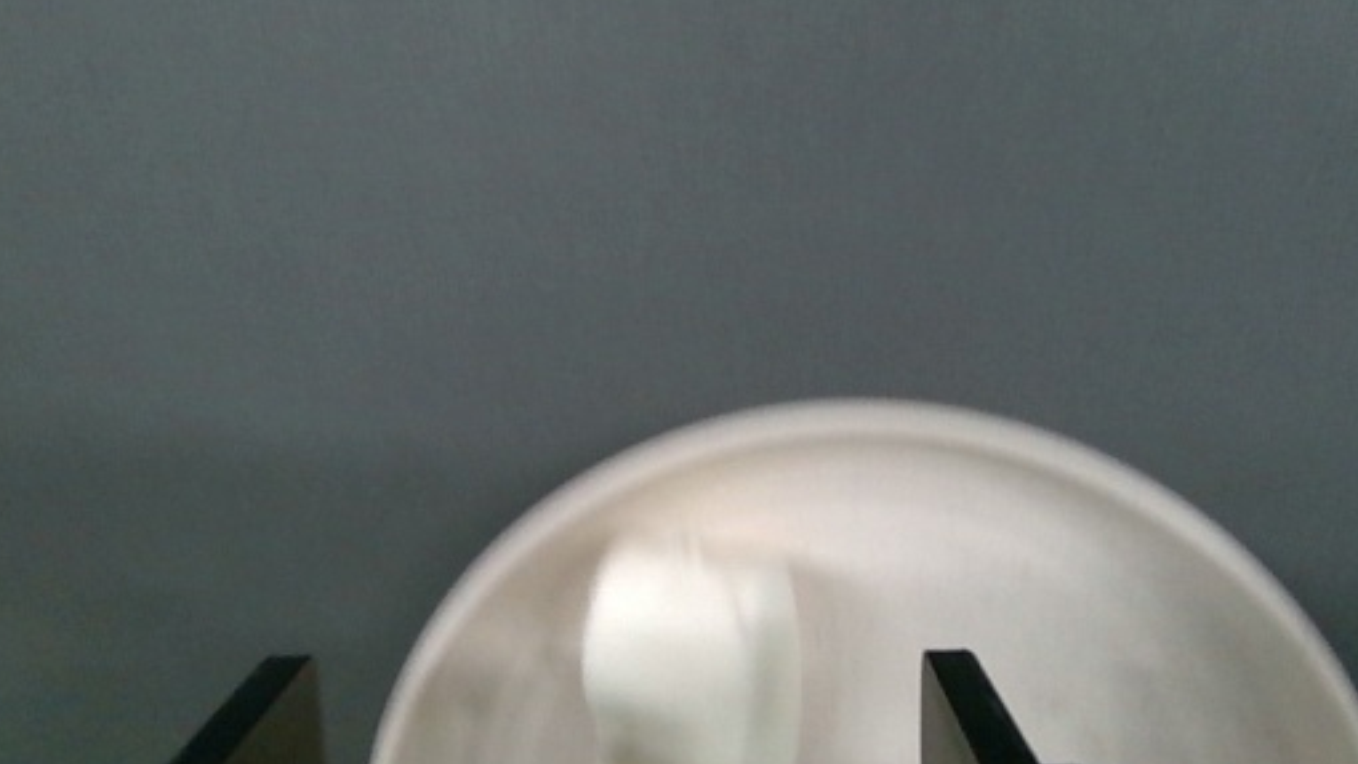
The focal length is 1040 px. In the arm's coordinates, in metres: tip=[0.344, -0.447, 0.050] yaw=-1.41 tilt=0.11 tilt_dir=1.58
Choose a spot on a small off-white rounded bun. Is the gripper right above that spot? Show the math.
Small off-white rounded bun: pixel (688, 685)
Going straight down, the gripper lands at: (662, 623)
Offset right in the image ≈ 0.005 m
Offset up in the image ≈ -0.013 m
Image right, in the arm's axes = (cos(yaw), sin(yaw)) = (cos(-1.41), sin(-1.41)) = (0.160, -0.987)
Image up, in the arm's axes = (-sin(yaw), cos(yaw)) = (0.987, 0.160)
Move = offset right × image right + offset up × image up = 0.005 × (0.160, -0.987) + (-0.013) × (0.987, 0.160) = (-0.012, -0.007) m
New position = tip + move = (0.344, -0.447) + (-0.012, -0.007) = (0.332, -0.454) m
Length of the move = √((-0.012)² + (-0.007)²) = 0.014 m
Lined up (within 0.02 m)? 0.014 < 0.02, so yes
